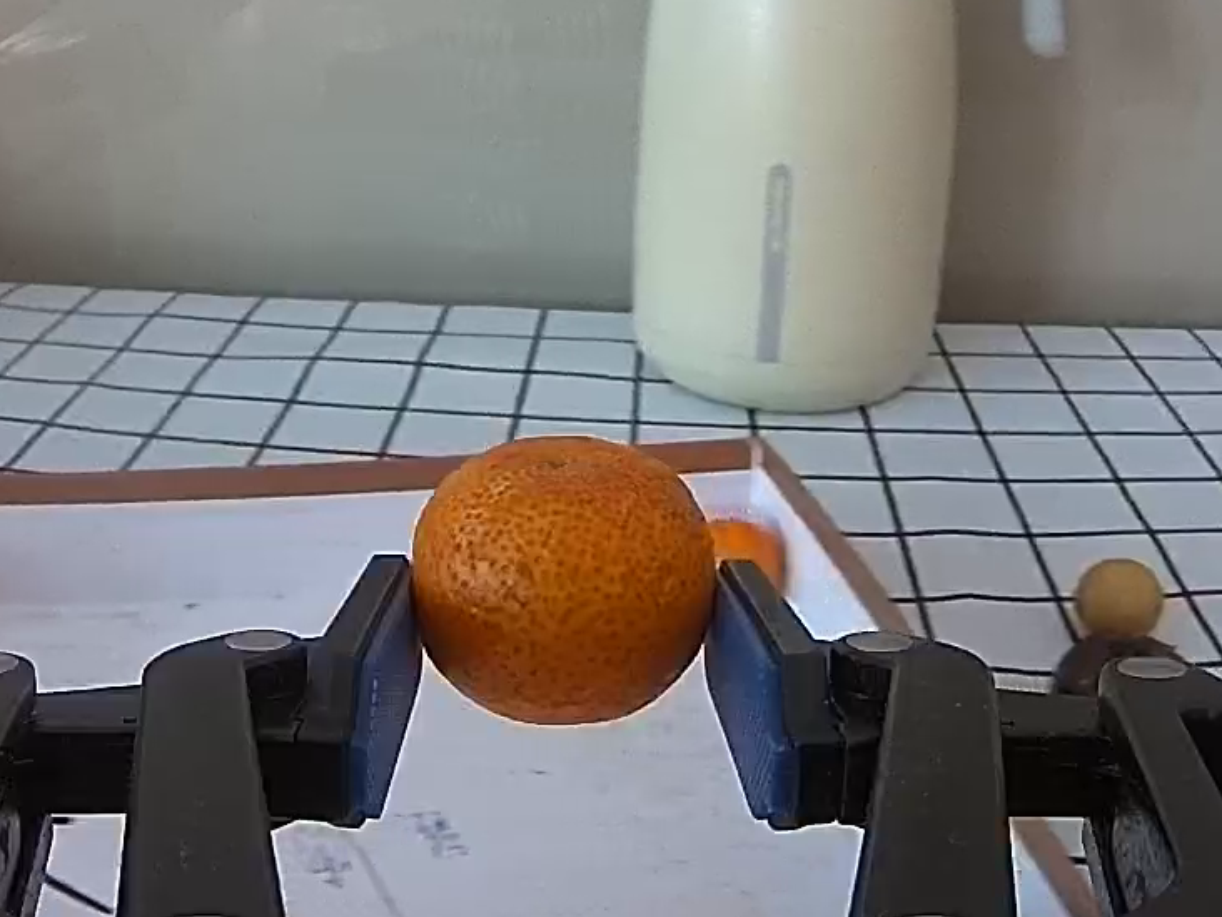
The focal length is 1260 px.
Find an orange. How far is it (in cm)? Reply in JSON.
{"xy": [563, 578], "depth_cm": 13.4}
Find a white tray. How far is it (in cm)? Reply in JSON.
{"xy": [34, 587], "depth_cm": 35.7}
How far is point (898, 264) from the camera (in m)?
0.500
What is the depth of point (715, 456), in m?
0.390
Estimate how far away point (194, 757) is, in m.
0.081
